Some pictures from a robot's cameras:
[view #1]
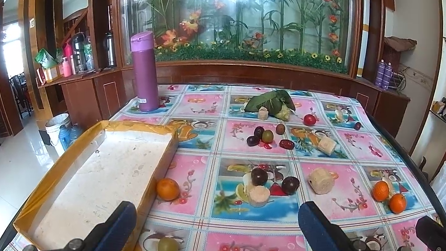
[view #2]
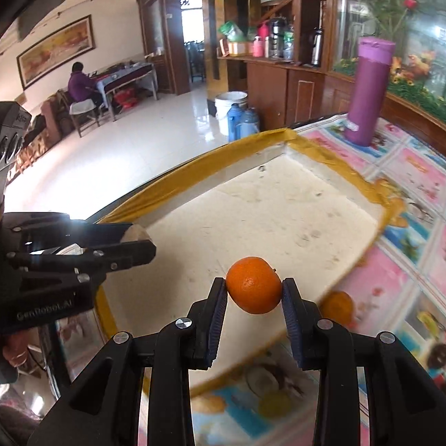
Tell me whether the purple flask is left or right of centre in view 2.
right
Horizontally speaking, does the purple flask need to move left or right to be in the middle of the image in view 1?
right
